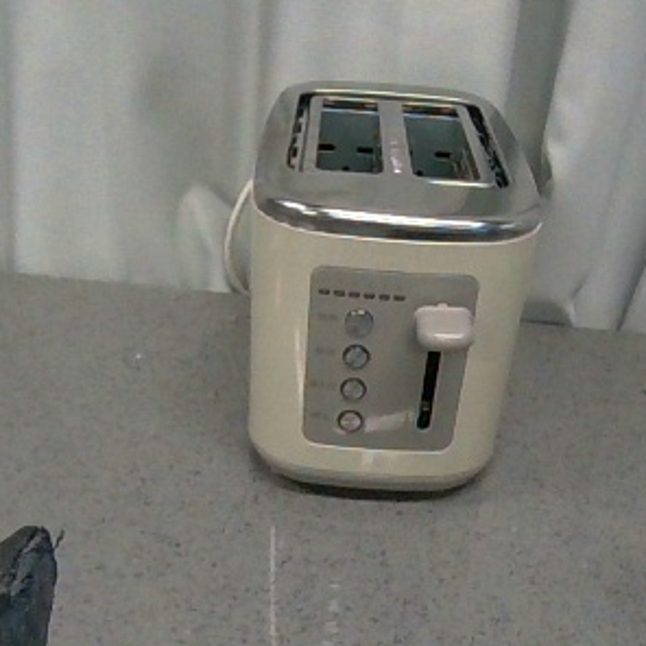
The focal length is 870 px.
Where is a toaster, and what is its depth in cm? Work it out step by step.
Location: (398, 201)
Edges: (251, 278), (523, 296)
Apparent size = √((523 - 251)² + (296 - 278)²) = 273 px
Real size ≈ 14.1 cm
Distance = focal length · real size / apparent size = 870 · 14.1 / 273 = 44.9 cm
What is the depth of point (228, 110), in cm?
68.0
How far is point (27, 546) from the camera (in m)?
0.092
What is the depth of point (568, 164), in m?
0.622
